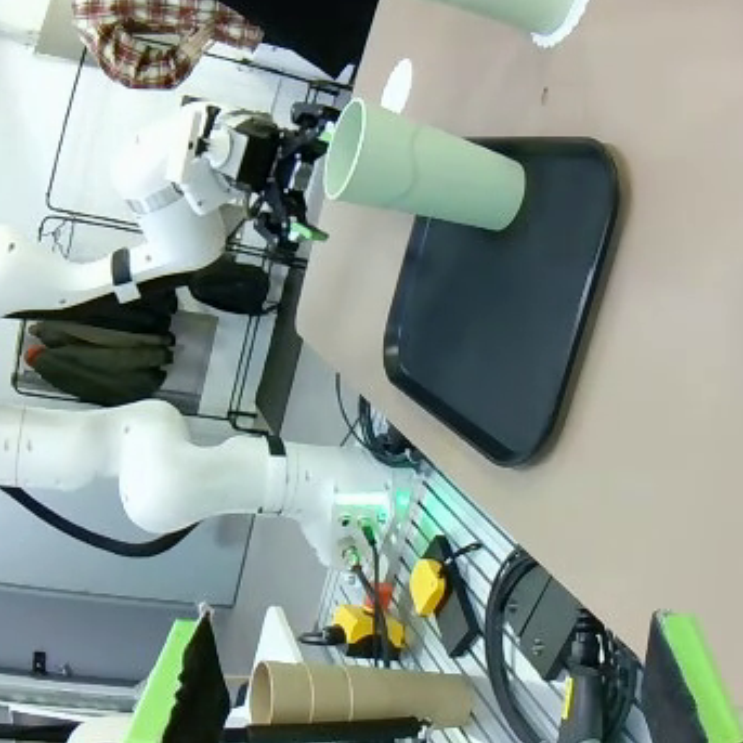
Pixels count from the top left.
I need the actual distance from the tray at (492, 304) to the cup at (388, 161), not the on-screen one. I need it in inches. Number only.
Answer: 6.4
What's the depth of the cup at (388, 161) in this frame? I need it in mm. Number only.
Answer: 589
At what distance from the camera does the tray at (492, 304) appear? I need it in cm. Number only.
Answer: 68.0
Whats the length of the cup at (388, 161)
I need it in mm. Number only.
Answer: 169
